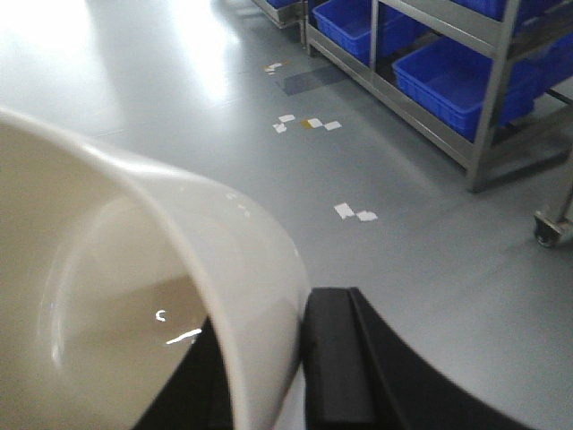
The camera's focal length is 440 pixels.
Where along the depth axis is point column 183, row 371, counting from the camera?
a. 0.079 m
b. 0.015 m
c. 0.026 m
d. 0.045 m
a.

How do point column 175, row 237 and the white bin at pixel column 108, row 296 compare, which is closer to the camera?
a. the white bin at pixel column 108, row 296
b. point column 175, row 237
b.

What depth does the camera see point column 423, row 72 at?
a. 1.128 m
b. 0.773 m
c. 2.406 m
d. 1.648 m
d.

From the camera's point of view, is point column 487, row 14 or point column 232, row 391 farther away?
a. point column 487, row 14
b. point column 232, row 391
a.

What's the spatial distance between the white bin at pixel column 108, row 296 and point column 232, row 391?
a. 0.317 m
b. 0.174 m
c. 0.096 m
c.

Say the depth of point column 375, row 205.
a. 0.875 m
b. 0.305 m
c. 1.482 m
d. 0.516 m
c.

